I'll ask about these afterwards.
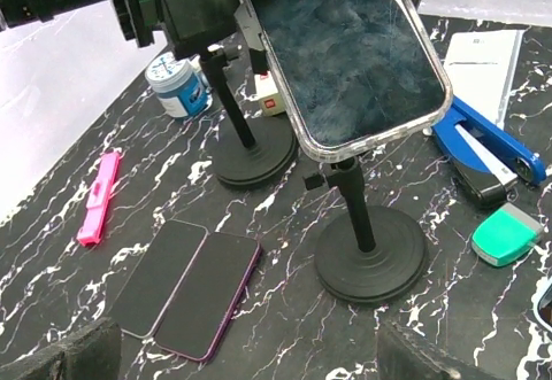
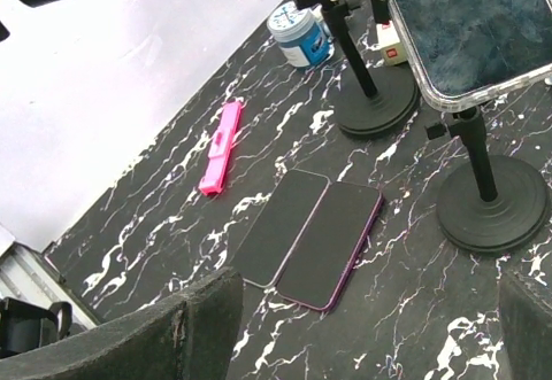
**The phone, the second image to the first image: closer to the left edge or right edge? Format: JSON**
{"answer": "left edge"}

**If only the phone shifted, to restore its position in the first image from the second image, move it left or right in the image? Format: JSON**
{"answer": "left"}

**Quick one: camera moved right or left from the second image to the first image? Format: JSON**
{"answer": "right"}

